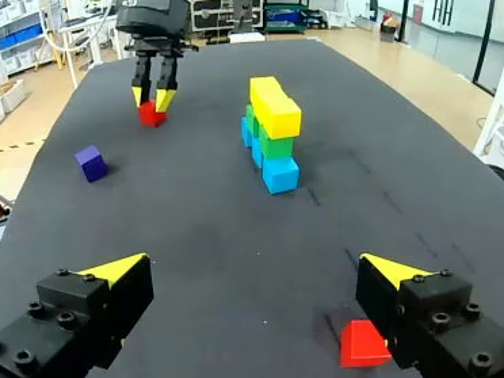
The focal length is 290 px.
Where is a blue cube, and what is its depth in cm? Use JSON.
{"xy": [278, 171], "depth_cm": 29.6}
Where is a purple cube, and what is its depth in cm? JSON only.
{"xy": [91, 161], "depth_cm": 30.4}
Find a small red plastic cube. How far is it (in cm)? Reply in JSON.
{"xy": [362, 344], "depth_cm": 15.3}
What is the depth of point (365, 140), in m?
0.396
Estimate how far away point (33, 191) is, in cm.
29.2
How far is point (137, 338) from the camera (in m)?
0.175
